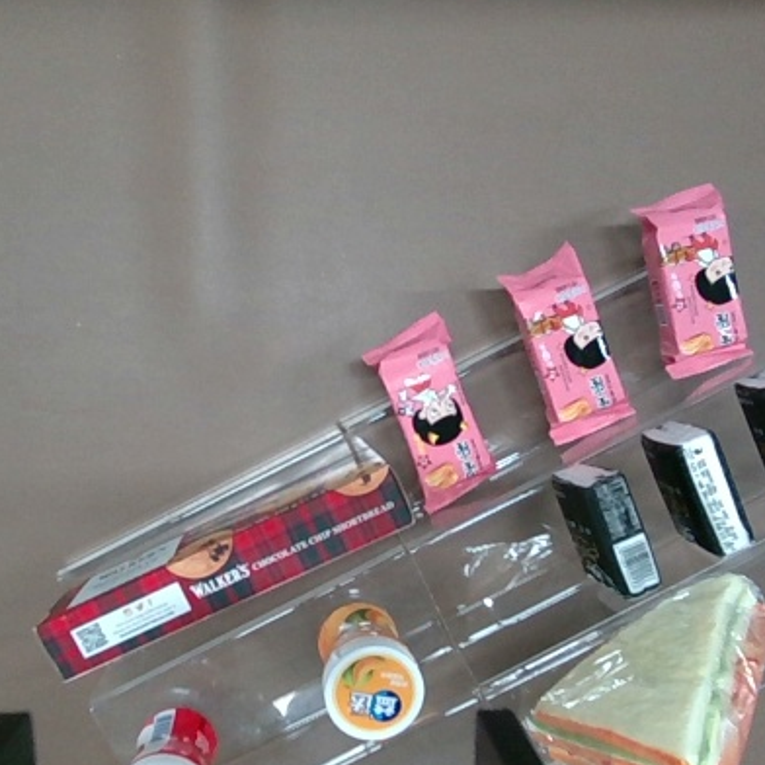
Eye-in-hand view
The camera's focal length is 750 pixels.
**If the image were mirrored left to right before planning, on which side, left or right, would the sandwich appear?**
Left

**Which is nearer to bumping into the bottom border of the picture: the sandwich or the black packets at 697,484?**
The sandwich

